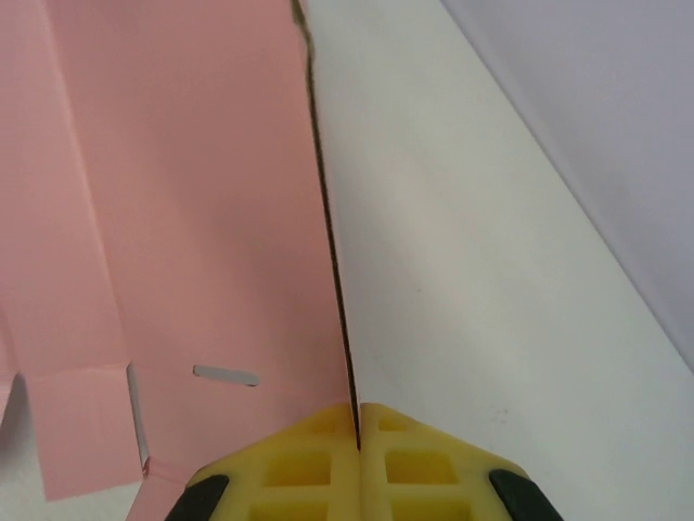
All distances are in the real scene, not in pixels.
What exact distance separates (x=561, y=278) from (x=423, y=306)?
175 millimetres

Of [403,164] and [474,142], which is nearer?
[403,164]

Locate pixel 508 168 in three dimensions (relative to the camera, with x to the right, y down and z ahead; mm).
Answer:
(151, -87, 401)

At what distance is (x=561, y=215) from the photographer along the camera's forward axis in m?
0.424

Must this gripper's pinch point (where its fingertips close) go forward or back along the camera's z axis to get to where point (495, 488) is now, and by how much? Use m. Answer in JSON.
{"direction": "back", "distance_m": 0.034}

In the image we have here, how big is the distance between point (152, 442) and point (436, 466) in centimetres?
14.4

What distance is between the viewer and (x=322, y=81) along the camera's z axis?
0.311 meters

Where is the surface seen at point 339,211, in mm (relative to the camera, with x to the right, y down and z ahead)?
(-6, -32, 282)

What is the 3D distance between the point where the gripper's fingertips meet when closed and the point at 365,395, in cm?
16.2

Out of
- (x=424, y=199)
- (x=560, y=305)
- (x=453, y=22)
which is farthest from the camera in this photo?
(x=453, y=22)

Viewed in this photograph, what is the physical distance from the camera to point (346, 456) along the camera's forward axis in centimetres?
6.9

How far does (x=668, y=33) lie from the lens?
35.5cm

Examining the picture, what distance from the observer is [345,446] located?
0.238 ft

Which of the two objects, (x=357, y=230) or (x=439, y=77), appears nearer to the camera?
(x=357, y=230)

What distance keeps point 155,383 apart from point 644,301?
1.666 feet

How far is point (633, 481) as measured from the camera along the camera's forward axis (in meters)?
0.354

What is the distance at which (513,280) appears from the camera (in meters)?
0.353

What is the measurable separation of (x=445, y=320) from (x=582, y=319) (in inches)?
6.75

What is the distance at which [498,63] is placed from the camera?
17.92 inches

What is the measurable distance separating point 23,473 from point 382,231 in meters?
0.225

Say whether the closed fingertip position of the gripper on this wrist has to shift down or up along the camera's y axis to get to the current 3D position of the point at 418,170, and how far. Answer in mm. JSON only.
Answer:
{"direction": "up", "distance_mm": 106}

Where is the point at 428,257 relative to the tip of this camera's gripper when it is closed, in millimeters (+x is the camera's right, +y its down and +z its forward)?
(57, -37, 218)

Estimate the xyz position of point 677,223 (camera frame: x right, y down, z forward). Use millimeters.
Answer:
(325, -37, 415)

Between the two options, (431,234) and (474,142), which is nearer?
(431,234)

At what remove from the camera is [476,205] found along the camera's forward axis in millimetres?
360

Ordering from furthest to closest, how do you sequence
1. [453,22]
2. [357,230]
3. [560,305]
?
[453,22], [560,305], [357,230]

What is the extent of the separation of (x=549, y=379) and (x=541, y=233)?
0.135 m
